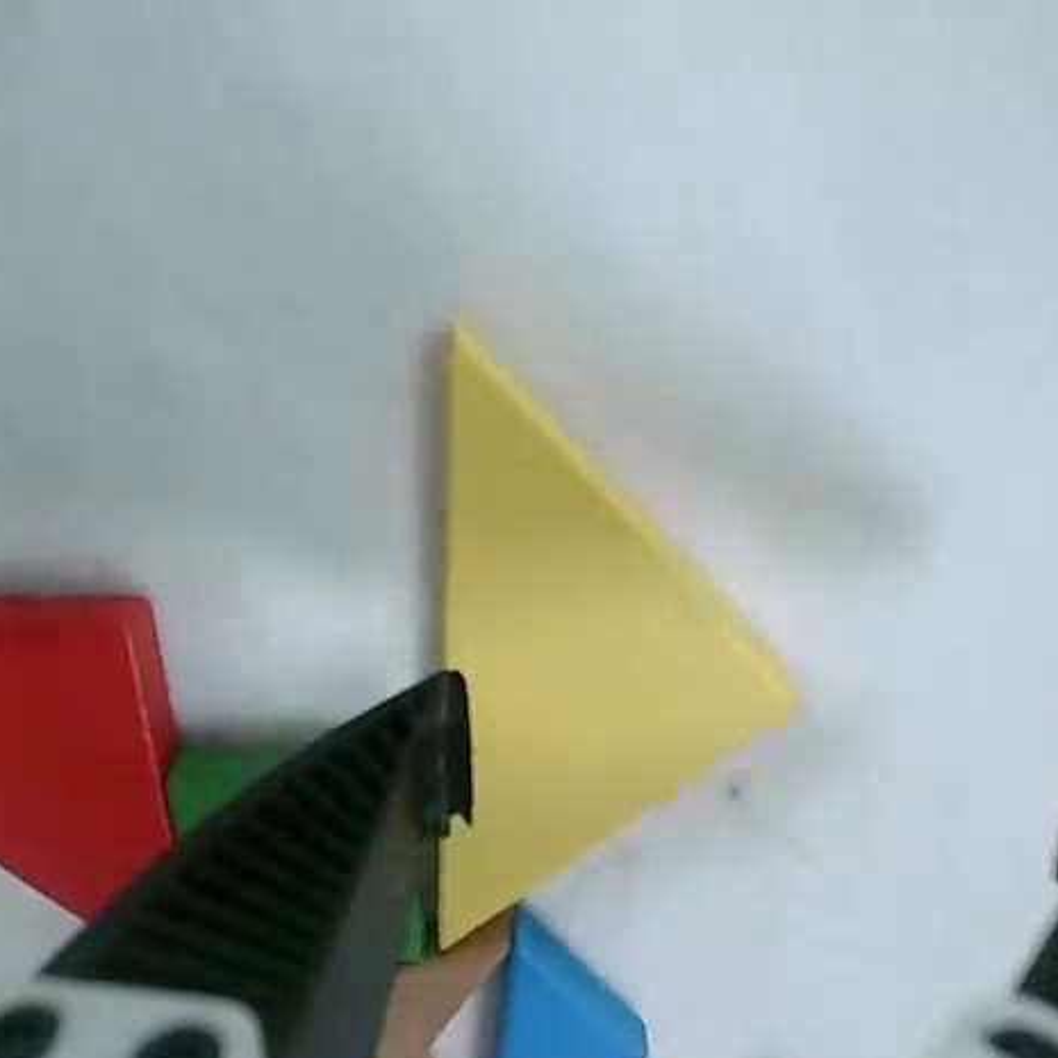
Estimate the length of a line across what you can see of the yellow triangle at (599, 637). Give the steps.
Real span ≈ 4.8 cm
Edge pixels: (436, 635), (762, 639)
Apparent span = √((762 − 436)² + (639 − 635)²) = 326 px
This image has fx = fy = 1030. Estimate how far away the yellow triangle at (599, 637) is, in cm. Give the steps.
Distance = focal length × real span / apparent span = 1030 × 4.8 / 326 = 15.2 cm
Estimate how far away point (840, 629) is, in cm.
15.2
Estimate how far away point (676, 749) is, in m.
0.154
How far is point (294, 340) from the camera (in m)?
0.137
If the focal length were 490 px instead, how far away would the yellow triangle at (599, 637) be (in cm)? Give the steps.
Distance = focal length × real span / apparent span = 490 × 4.8 / 326 = 7.2 cm
